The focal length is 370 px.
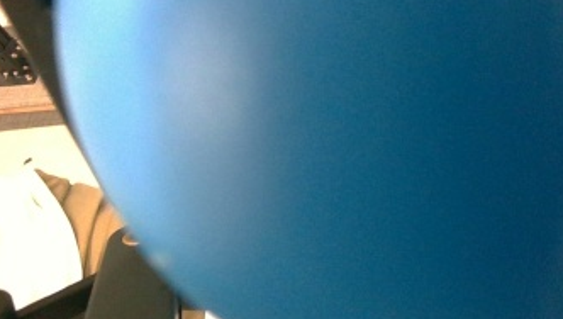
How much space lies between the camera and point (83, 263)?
1.200ft

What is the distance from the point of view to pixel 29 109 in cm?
129.0

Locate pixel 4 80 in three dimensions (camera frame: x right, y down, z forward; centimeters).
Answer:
(-102.2, -29.2, 138.0)

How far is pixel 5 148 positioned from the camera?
3.843 ft

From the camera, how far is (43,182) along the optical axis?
0.400 m

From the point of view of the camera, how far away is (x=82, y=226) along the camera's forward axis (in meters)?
0.385

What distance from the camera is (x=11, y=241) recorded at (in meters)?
0.344

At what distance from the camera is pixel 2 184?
15.07 inches

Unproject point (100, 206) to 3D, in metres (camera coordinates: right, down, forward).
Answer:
(-0.198, 0.051, 0.412)

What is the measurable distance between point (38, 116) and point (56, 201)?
3.553 feet

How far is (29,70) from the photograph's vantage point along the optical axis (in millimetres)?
1394

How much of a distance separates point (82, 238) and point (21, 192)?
7.8cm

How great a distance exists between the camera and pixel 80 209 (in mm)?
398

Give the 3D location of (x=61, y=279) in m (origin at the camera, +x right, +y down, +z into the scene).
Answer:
(-0.199, 0.108, 0.342)
